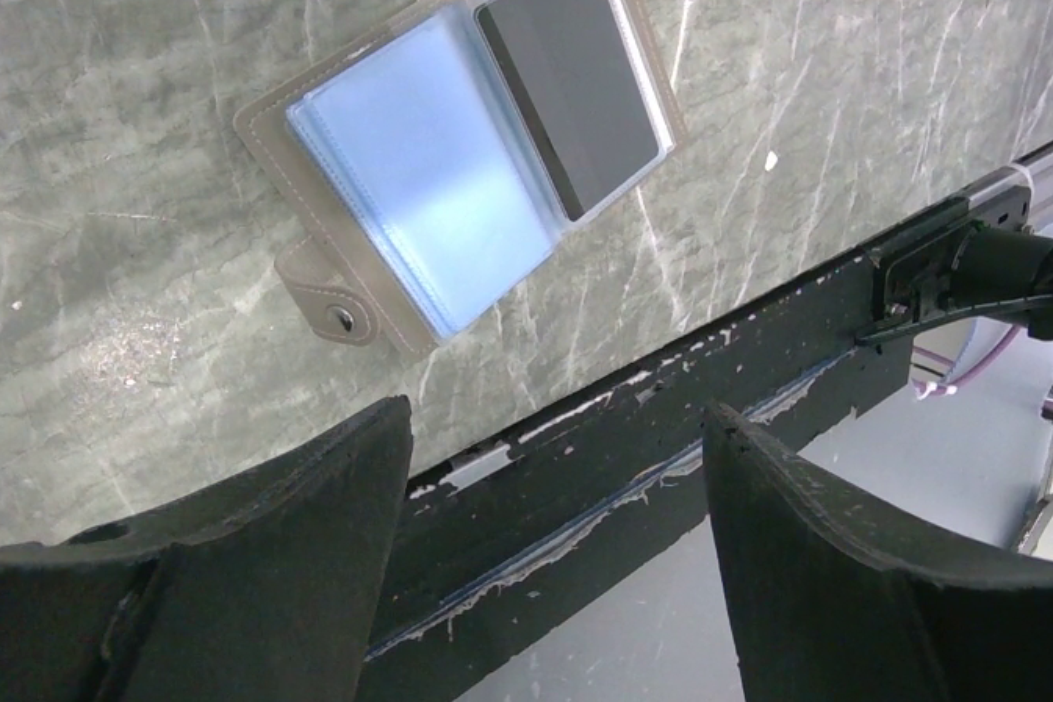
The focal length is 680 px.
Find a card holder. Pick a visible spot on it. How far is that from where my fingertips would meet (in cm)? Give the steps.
Where the fingertips would meet: pixel (554, 413), depth ≈ 14.9 cm
Card holder: pixel (452, 143), depth ≈ 23.0 cm
Ahead = object depth - fingertip depth = 23.0 - 14.9 = 8.1 cm
Right of the fingertips ≈ -3.8 cm
Down from the fingertips ≈ -8.3 cm
Total distance = √(ahead² + right² + down²) = √(8.1² + (-3.8)² + (-8.3)²) = 12.2 cm
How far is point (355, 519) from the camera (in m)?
0.114
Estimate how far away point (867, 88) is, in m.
0.379
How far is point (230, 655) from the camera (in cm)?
7.4
